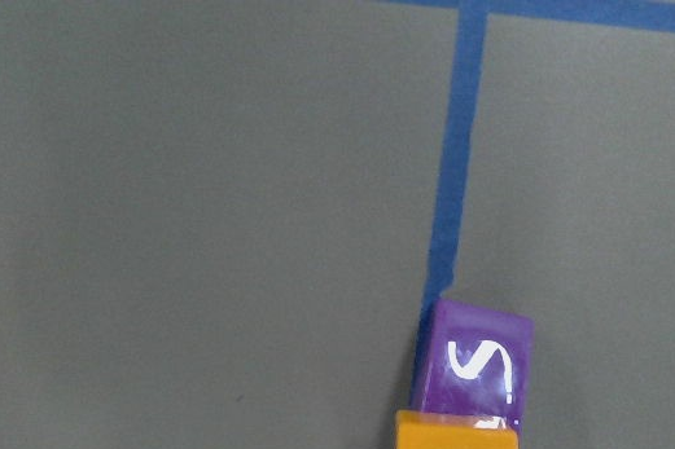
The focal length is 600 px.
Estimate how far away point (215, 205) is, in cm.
21.3
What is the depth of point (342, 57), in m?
0.209
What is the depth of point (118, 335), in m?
0.216
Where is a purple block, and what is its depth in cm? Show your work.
Pixel: (474, 365)
Endpoints: (424, 353), (526, 376)
Size in the image = √((526 - 424)² + (376 - 353)²) = 105 px
Actual size ≈ 3.3 cm
Depth = focal length · actual size / size in the image = 600 · 3.3 / 105 = 18.9 cm
